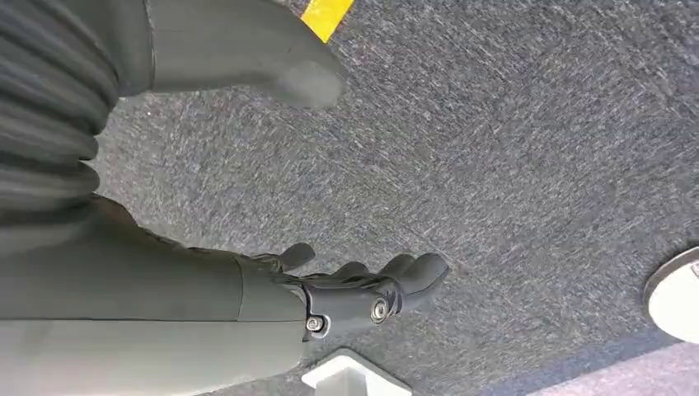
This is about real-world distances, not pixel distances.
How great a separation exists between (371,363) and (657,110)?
3.017 feet

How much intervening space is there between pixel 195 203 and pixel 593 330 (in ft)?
3.364

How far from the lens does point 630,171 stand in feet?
2.094

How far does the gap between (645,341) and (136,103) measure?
4.248 ft

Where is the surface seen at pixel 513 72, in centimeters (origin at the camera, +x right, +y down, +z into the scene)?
(26.7, -21.0, 58.0)

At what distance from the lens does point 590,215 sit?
699 millimetres

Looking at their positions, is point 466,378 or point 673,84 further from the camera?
point 466,378

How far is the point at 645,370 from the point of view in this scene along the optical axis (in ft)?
2.966

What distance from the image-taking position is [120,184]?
900 millimetres

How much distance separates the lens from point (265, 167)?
787mm

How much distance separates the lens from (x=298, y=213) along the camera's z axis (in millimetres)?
839

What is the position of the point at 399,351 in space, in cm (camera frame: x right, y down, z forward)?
(14.3, 43.8, 103.4)

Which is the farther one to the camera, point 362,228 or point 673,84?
point 362,228

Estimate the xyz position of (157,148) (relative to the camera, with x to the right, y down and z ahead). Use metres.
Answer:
(-0.440, -0.120, 0.812)

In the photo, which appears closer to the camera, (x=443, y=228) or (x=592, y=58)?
(x=592, y=58)

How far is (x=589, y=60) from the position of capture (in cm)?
55.1

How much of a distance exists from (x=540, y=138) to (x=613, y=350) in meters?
0.635

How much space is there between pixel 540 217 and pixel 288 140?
21.09 inches

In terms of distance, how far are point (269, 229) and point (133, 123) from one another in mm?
386

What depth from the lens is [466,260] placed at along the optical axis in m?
0.813

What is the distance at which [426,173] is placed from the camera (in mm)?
716
